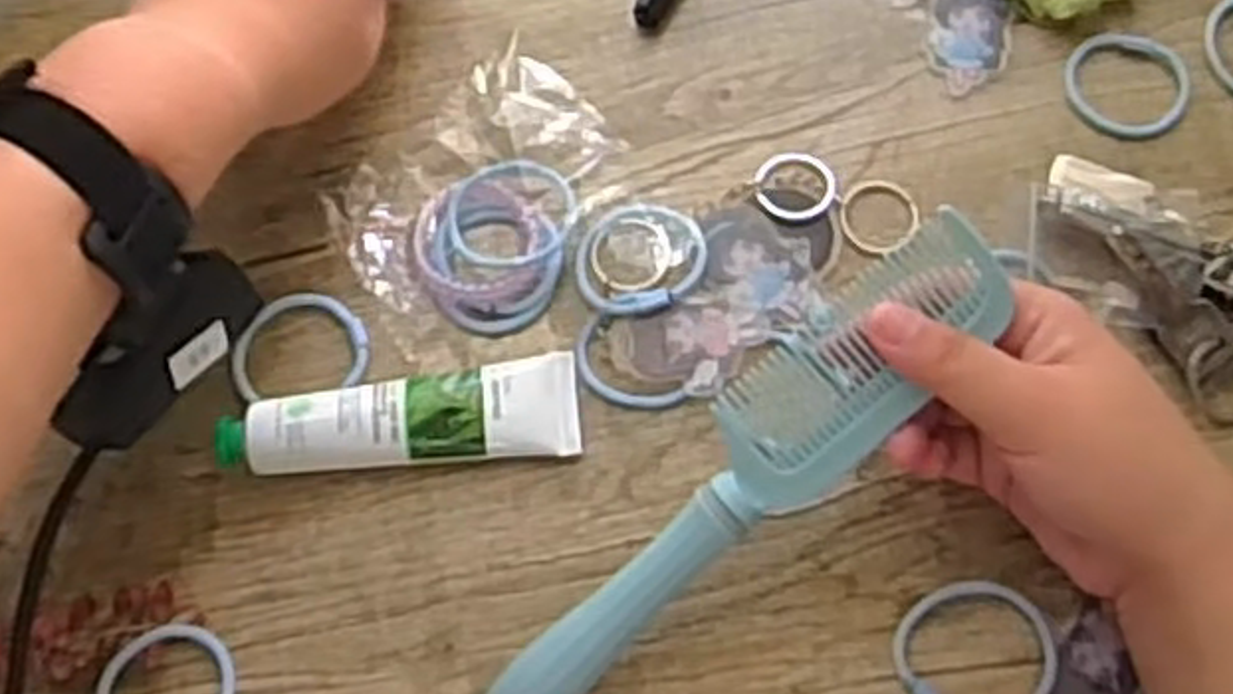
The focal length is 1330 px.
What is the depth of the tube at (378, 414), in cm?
46.7
